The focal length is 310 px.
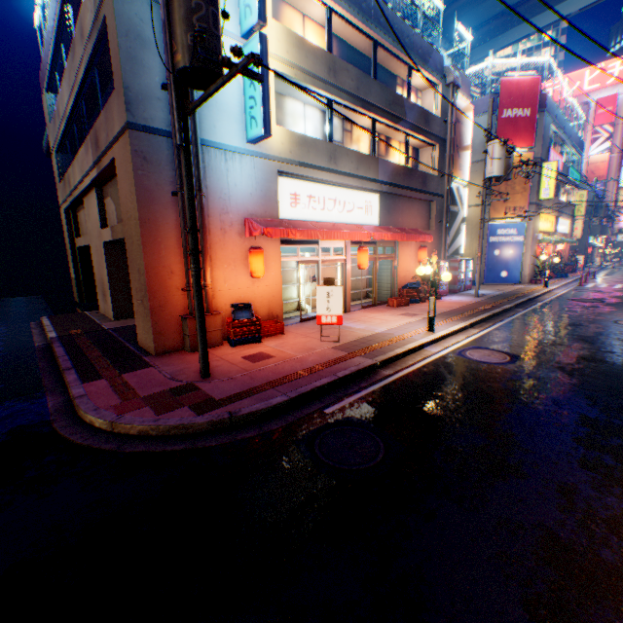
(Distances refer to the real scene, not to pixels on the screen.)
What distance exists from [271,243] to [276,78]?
5360 mm

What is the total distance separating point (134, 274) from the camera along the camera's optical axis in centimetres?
885

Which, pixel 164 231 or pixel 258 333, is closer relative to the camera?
pixel 164 231

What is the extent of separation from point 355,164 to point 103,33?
879 cm

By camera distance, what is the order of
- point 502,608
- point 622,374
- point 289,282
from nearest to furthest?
point 502,608 → point 622,374 → point 289,282

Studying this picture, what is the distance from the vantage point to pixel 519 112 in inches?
823

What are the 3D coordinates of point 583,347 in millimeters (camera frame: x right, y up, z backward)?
(7956, -1039, -9109)

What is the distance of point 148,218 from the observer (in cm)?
794

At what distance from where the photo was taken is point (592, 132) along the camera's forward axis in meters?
53.6

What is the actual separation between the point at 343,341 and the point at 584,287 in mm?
22731

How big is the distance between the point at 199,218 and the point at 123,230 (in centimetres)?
350

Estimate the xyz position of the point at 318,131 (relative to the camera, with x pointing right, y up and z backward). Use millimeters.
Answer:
(298, 7338, -12727)

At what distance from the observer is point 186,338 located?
8.77 meters

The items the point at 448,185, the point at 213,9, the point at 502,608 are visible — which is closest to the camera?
the point at 502,608

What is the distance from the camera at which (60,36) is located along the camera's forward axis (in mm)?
12344

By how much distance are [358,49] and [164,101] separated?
10.2 m

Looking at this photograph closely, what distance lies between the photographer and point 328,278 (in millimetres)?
9375

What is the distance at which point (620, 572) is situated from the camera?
110 inches

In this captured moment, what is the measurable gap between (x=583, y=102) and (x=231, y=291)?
73911mm

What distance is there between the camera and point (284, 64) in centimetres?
1009

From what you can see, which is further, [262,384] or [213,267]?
[213,267]

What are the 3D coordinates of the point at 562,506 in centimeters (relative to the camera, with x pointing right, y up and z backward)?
(284, -221, -352)

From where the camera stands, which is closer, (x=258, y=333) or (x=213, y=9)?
(x=213, y=9)
